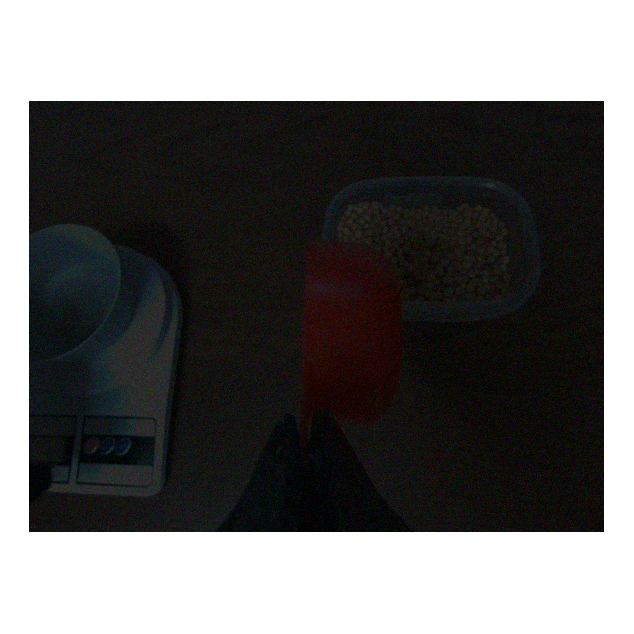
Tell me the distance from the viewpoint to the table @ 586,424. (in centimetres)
Somewhere near 32.0 cm.
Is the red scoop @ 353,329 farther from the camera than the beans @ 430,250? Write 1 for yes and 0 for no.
0
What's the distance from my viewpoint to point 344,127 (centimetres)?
About 43.6 cm from the camera.
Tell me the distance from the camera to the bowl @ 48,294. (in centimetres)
Maybe 34.2 cm.
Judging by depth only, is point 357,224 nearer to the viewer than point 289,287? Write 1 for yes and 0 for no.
1
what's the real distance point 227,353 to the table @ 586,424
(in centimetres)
30.5 cm or so.
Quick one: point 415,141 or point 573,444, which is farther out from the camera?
It's point 415,141.
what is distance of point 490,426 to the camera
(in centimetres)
About 32.4 cm from the camera.
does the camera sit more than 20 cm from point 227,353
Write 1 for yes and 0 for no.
1
